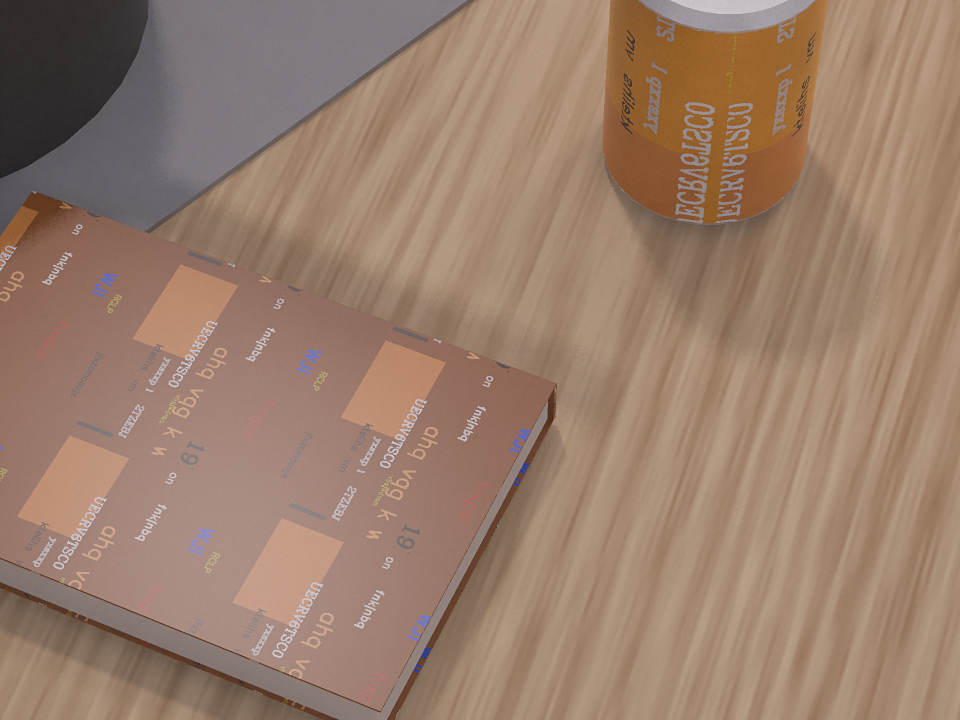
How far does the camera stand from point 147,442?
94.5cm

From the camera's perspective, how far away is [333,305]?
978mm

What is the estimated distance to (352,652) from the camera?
89.9 centimetres

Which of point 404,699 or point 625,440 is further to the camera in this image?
point 625,440

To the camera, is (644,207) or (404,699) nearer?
(404,699)

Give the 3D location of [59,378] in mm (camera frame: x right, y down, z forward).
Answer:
(-141, 6, 960)

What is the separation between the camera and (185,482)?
93.6cm

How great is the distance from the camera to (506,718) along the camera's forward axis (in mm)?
912

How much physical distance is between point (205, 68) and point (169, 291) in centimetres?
12.2

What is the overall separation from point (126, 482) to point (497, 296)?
0.156 meters

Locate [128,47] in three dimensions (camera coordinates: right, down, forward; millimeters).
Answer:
(-130, -116, 1060)

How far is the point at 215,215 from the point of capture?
3.384ft

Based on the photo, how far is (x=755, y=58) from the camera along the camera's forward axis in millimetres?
954

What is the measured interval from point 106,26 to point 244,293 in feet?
0.401

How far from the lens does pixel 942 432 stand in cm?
97.7

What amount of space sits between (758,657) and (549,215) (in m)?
0.194
